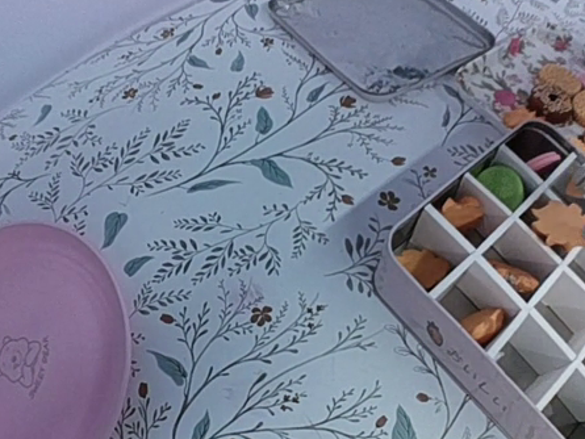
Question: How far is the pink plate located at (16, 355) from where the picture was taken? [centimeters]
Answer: That's 26.9cm.

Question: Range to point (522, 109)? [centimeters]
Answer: Maybe 37.2cm.

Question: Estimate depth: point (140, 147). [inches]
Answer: 14.2in or so.

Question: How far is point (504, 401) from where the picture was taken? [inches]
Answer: Point (504, 401) sits about 8.7in away.

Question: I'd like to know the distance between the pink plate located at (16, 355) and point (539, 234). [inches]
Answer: Best guess: 14.6in.

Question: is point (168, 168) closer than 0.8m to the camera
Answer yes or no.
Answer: Yes.

